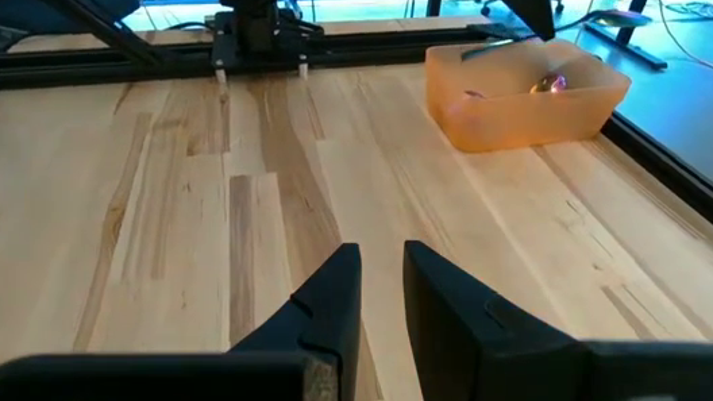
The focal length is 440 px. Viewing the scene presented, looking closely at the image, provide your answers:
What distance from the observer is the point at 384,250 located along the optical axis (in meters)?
0.35

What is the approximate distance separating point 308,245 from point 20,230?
0.774 feet

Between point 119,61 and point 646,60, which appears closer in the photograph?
point 119,61

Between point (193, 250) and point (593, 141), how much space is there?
1.396 ft

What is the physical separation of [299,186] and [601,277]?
0.26 m

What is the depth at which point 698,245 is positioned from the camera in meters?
0.37

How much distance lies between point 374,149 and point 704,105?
8.800ft

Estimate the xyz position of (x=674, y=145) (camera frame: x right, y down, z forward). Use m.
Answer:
(1.459, -0.256, 2.050)

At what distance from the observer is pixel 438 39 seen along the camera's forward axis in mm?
664

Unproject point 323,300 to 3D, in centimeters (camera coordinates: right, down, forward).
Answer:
(-0.6, 1.7, 7.3)

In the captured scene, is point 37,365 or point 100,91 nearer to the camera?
point 37,365

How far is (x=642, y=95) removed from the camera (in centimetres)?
243.1

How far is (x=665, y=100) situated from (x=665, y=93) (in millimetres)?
85

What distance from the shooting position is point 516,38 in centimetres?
54.0

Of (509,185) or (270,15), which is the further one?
(270,15)

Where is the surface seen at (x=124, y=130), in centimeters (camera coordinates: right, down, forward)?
(-25.3, -7.7, 46.5)

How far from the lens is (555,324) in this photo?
30.6cm

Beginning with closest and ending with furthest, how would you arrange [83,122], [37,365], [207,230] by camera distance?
1. [37,365]
2. [207,230]
3. [83,122]

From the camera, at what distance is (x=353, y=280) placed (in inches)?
3.27

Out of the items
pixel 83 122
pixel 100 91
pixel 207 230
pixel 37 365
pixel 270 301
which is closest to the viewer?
pixel 37 365

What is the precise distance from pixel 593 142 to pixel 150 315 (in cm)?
46.2

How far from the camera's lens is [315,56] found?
593 millimetres

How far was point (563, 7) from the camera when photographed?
333.1cm
